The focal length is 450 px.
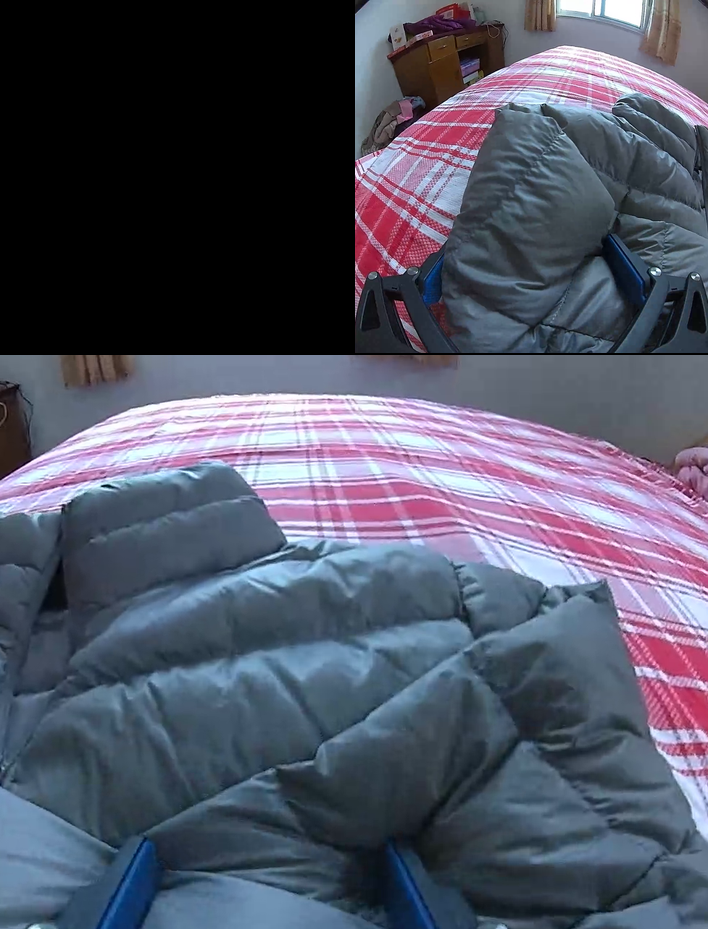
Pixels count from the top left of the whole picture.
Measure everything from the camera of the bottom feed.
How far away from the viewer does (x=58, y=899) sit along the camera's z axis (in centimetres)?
6.5

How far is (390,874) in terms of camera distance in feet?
0.295

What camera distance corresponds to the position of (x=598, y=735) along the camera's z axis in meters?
0.104

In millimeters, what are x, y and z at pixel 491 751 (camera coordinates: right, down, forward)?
(34, 25, 101)

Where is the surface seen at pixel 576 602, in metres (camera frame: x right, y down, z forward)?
(0.079, -0.017, 0.142)

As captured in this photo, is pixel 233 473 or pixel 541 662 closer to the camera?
pixel 541 662

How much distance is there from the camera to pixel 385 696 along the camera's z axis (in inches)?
5.05

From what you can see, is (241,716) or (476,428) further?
(476,428)

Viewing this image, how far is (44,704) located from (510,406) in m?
2.014

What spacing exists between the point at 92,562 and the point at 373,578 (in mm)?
115

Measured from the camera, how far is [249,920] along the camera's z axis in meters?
0.074

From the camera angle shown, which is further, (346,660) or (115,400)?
(115,400)

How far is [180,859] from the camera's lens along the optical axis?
0.089m

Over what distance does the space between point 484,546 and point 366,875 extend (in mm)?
220

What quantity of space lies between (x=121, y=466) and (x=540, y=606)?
0.435 metres

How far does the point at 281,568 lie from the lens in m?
0.167

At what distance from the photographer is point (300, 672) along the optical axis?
127mm
